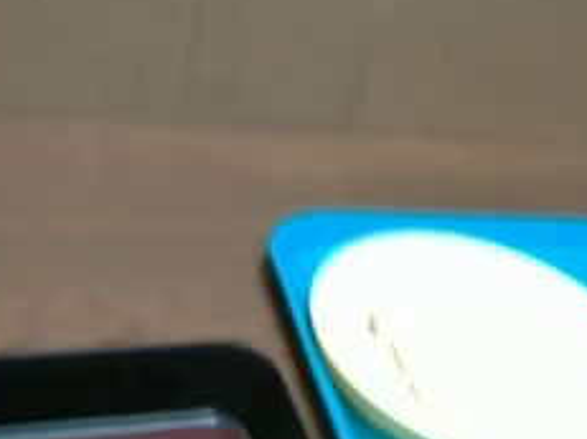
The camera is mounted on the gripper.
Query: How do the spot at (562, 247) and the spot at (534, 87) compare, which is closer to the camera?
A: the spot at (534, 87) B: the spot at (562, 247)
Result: B
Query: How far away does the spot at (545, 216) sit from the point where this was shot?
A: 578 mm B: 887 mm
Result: A
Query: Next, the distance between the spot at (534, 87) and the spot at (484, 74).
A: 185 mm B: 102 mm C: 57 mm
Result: C
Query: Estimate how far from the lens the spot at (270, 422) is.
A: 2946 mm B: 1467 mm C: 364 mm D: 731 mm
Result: C
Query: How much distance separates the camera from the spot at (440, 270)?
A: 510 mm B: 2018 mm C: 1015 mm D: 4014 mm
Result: A
